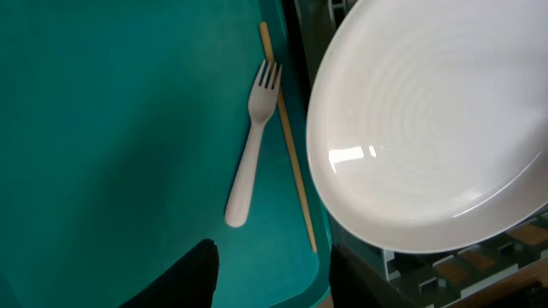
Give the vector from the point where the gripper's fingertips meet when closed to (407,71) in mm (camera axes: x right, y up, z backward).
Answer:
(88, 88, -86)

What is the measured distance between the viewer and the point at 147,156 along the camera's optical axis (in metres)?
0.246

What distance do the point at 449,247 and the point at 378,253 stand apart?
5.5 cm

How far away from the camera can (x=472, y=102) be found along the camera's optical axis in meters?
0.199

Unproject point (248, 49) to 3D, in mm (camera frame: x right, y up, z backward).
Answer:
(-24, 95, -250)

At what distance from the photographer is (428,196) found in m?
0.219

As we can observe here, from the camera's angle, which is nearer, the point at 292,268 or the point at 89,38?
the point at 89,38

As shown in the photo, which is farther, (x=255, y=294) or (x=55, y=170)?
(x=255, y=294)

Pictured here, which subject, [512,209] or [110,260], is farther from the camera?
[110,260]

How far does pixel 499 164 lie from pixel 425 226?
78 mm

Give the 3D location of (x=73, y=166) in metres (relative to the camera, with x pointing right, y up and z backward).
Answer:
(-0.170, -0.010, -0.232)

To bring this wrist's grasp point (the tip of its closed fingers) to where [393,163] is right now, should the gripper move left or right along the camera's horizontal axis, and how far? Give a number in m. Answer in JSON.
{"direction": "right", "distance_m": 0.088}

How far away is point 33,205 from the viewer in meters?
0.230

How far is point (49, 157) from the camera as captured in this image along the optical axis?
0.226m

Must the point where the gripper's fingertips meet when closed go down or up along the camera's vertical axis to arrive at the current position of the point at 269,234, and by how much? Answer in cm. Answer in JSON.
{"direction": "down", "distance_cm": 5.0}

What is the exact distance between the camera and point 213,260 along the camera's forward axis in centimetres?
9.1

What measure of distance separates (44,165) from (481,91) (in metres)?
0.343

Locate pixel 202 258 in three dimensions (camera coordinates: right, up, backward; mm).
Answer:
(-20, -29, -76)

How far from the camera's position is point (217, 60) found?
9.66 inches

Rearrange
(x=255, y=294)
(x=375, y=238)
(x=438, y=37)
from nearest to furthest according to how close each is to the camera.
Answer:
(x=438, y=37)
(x=375, y=238)
(x=255, y=294)

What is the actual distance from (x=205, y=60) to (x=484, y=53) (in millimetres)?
210

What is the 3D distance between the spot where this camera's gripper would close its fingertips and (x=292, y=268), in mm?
232

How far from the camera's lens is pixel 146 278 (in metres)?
0.267

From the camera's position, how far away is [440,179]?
21.7cm

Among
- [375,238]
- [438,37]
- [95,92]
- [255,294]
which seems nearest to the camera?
[438,37]

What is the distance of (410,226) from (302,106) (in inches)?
5.48

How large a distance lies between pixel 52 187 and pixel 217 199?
0.450 ft
